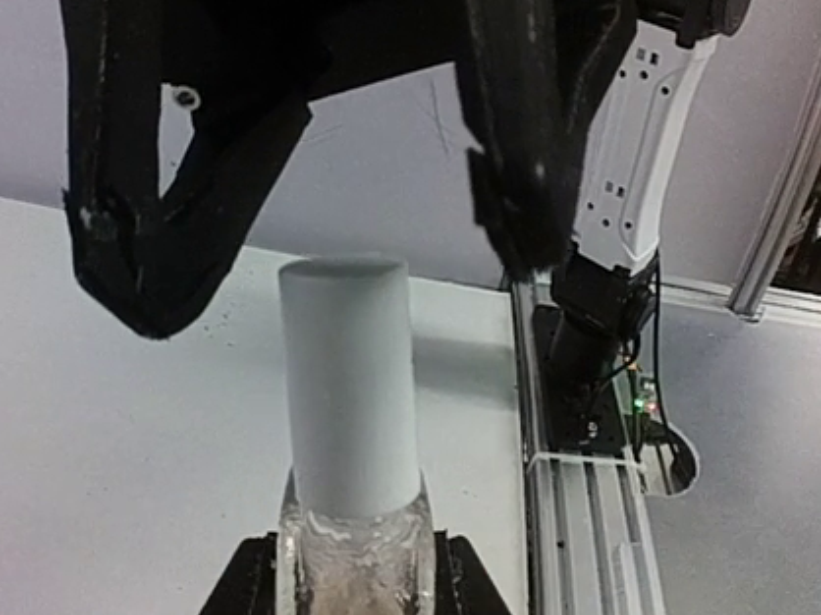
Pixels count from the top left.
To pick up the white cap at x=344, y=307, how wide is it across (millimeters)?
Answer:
~15 mm
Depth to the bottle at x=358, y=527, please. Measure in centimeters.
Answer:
~8 cm
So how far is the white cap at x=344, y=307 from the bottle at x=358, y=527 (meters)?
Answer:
~0.03 m
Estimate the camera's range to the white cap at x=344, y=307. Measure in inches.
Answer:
~3 in
